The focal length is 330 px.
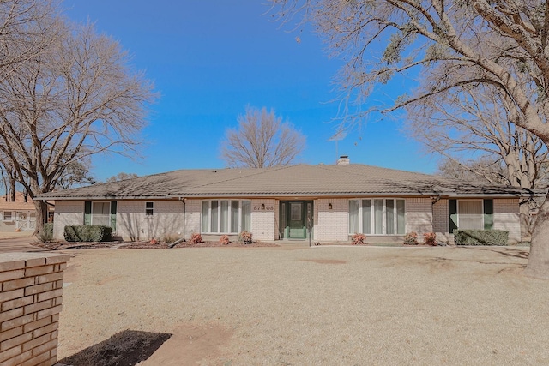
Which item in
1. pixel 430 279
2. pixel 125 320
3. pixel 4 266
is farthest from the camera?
pixel 430 279

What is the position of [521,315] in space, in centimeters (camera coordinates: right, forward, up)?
(393, 534, -212)

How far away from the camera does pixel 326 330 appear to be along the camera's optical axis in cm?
480

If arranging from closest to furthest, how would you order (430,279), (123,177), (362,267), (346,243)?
1. (430,279)
2. (362,267)
3. (346,243)
4. (123,177)

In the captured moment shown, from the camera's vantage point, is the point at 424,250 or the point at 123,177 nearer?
the point at 424,250

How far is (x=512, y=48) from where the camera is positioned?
9.52m

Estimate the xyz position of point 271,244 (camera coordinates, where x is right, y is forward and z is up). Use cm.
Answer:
(-15, 1620, -299)

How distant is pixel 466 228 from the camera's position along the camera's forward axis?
16.5 metres

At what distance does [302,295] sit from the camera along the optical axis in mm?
6695

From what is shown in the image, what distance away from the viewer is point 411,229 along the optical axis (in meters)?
16.0

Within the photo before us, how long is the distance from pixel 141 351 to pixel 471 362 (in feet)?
13.0

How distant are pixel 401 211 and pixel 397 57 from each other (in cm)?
864

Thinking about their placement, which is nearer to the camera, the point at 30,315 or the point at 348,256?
the point at 30,315

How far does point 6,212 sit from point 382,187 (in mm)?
41716

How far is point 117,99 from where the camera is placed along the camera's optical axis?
2014 centimetres

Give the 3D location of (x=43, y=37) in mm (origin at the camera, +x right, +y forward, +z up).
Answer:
(-7992, 11570, 5041)

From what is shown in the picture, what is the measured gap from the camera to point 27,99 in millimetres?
12969

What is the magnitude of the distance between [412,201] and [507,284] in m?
9.05

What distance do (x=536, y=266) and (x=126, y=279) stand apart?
32.9 feet

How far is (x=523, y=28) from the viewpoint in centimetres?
794

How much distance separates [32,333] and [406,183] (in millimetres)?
16854

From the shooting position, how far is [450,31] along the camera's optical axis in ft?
28.6

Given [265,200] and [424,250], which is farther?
[265,200]
